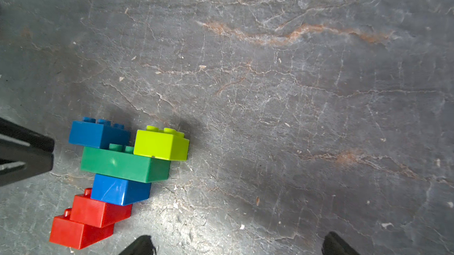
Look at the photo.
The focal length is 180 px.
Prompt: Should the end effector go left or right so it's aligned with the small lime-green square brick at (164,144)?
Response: Left.

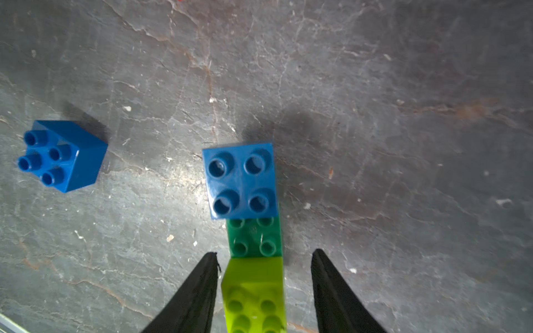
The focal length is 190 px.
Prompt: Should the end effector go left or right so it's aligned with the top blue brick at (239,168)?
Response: Left.

